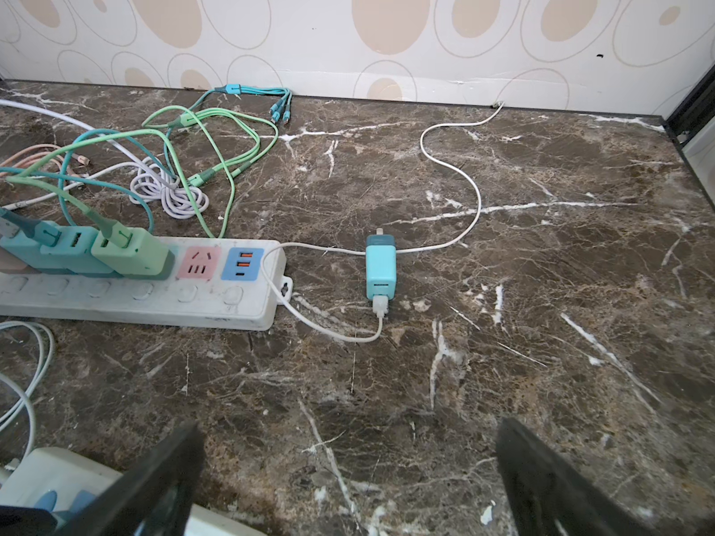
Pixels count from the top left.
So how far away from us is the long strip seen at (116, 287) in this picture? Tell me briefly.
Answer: That's 0.27 m.
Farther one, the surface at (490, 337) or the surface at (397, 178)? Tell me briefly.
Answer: The surface at (397, 178) is more distant.
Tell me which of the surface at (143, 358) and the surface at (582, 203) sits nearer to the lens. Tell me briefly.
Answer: The surface at (143, 358) sits closer.
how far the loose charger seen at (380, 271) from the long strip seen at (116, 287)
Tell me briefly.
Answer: Around 0.24 m.
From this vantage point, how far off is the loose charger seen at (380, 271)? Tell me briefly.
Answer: Close to 0.26 m.
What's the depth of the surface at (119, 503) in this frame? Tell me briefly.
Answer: About 0.06 m.
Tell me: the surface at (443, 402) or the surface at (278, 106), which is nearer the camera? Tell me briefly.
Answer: The surface at (443, 402).
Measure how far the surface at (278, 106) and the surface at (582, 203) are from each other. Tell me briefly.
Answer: Roughly 0.41 m.
